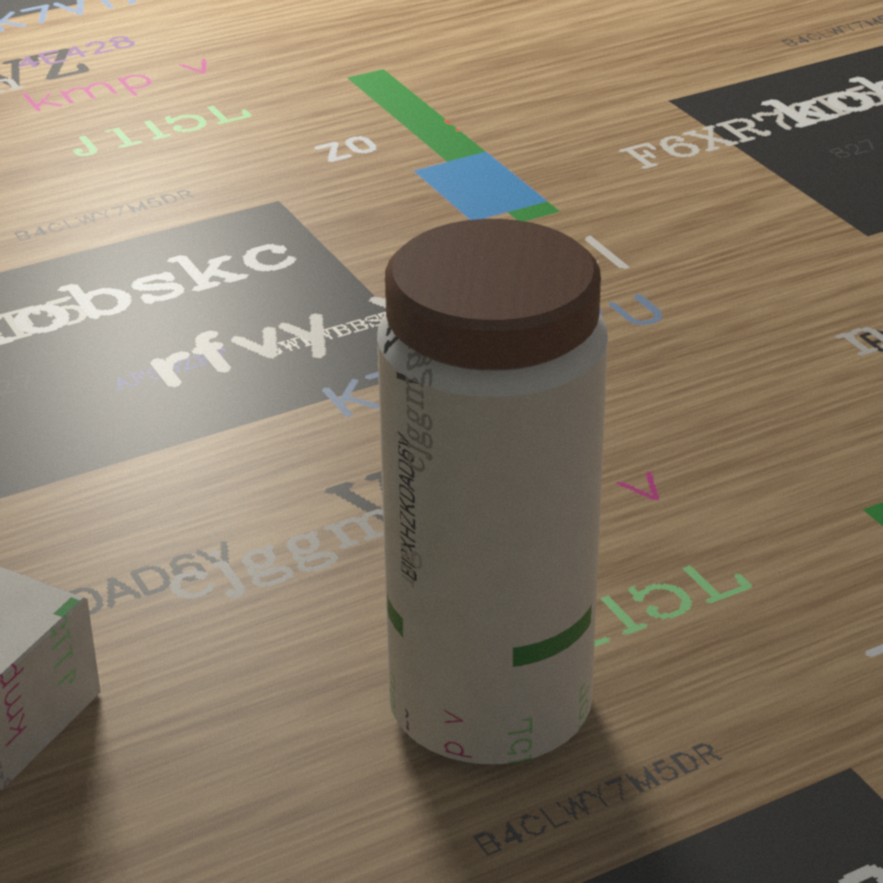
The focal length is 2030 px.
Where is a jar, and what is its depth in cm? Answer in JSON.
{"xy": [491, 486], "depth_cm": 52.4}
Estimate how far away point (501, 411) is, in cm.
51.1
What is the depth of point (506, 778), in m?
0.584
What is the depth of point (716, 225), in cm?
85.1
